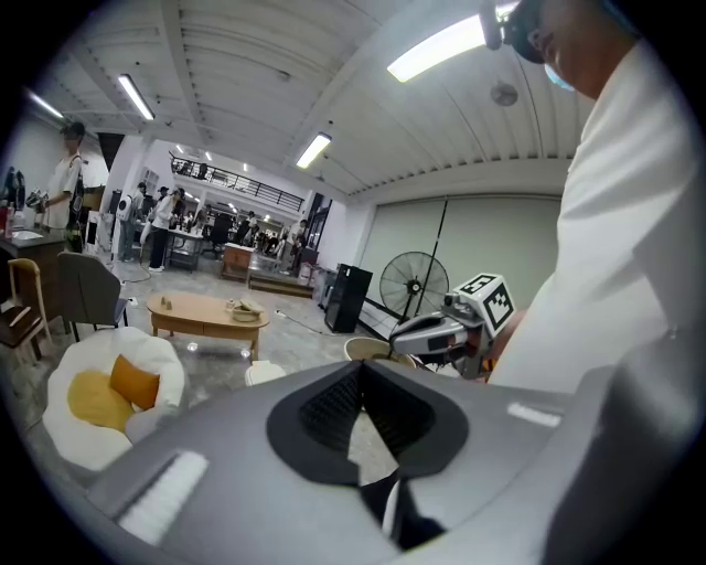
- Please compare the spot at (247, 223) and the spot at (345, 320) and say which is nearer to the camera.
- The spot at (345, 320) is closer to the camera.
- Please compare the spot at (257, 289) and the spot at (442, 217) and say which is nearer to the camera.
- The spot at (442, 217) is closer to the camera.
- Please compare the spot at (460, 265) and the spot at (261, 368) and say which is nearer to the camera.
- The spot at (261, 368) is closer to the camera.
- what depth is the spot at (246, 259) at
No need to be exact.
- I'd say 320cm.
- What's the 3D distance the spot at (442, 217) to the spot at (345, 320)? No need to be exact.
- Looks like 226cm.
